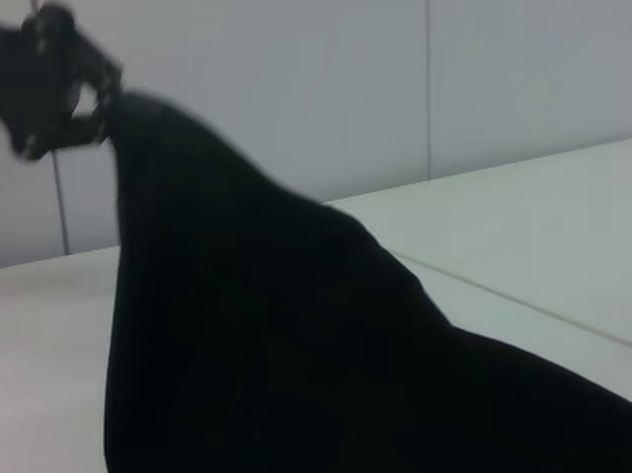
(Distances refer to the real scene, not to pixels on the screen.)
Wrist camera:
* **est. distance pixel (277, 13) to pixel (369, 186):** 21 cm
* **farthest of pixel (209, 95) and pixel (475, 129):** pixel (475, 129)
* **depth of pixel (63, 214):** 82 cm
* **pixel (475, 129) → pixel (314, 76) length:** 22 cm
